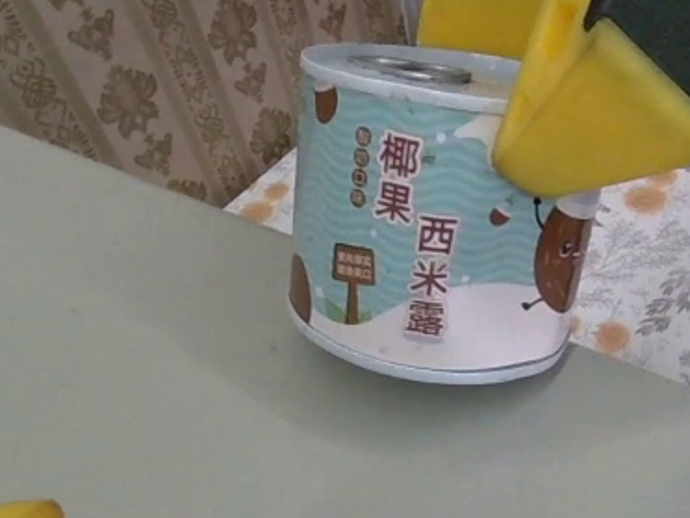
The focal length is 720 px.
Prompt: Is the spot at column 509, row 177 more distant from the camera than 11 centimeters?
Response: Yes

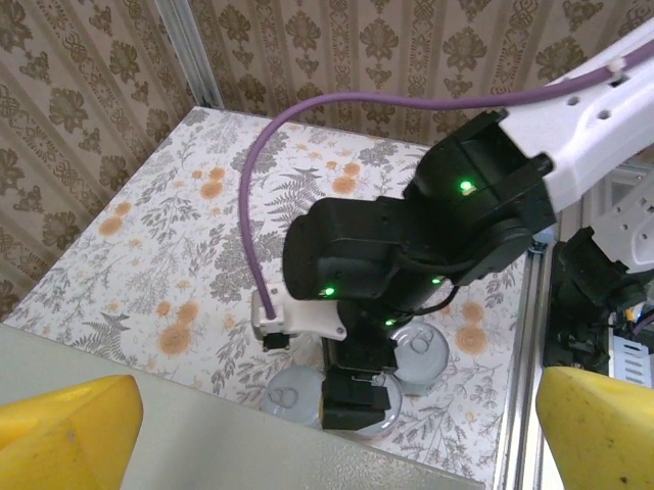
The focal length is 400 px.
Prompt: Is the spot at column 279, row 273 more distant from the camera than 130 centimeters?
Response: No

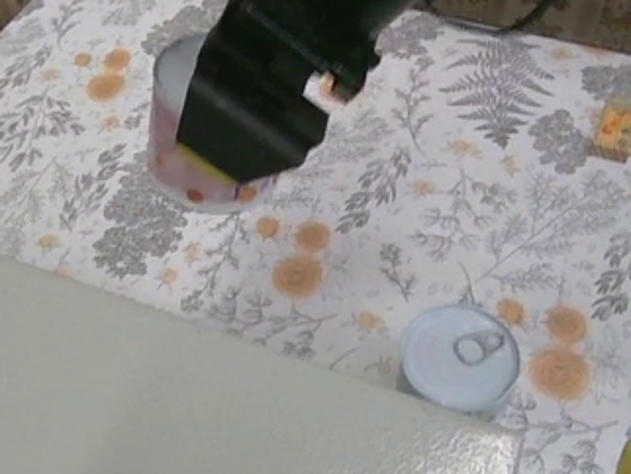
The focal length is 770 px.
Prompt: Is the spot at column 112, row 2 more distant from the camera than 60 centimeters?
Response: Yes

